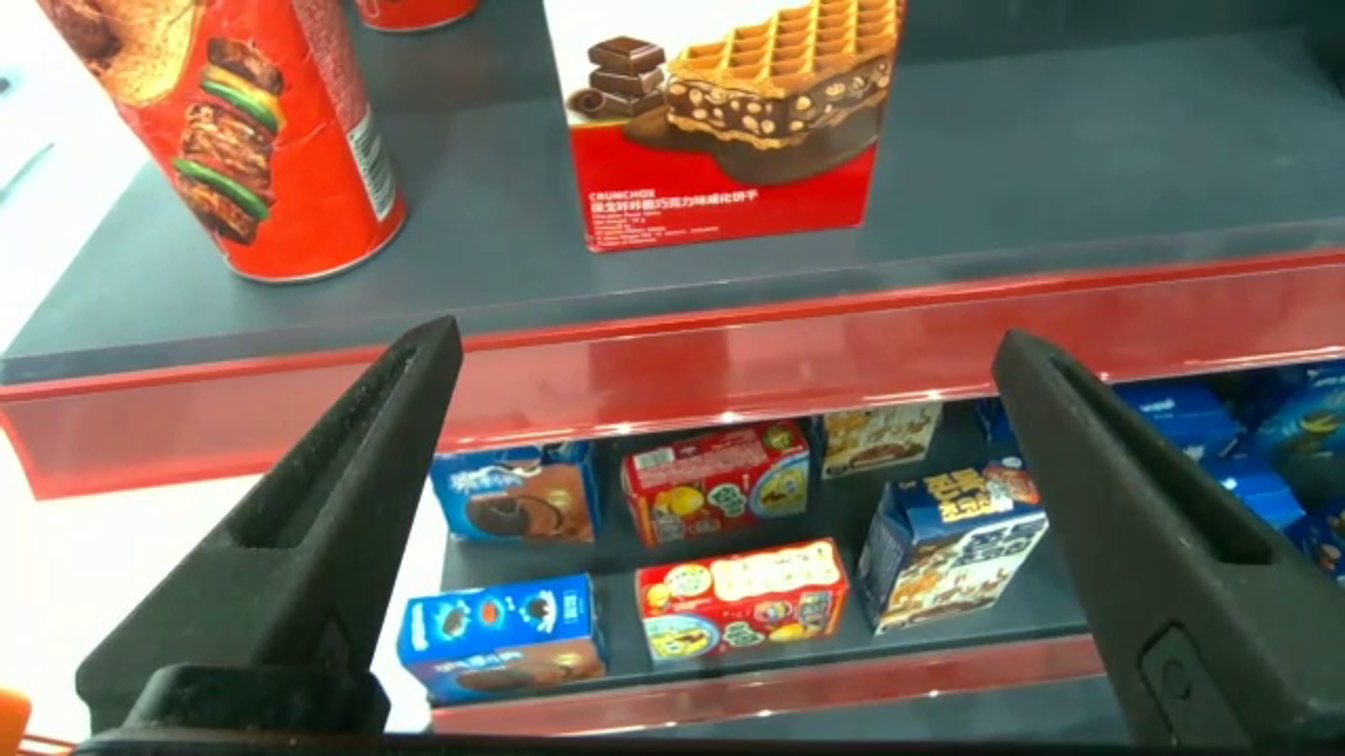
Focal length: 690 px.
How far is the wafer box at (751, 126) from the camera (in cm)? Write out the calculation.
Physical span ~ 8.9 cm
Edges: (570, 126), (879, 126)
Span in the image = 879 - 570 = 309 px
Distance = focal length * physical span / span in the image = 690 * 8.9 / 309 = 19.9 cm
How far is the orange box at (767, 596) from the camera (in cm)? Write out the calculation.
Physical span ~ 13.9 cm
Edges: (644, 617), (847, 583)
Span in the image = sqrt((847 - 644)**2 + (617 - 583)**2) = 206 px
Distance = focal length * physical span / span in the image = 690 * 13.9 / 206 = 46.6 cm
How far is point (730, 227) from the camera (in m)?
0.222
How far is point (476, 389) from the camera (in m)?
0.218
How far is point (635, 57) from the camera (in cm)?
17.7
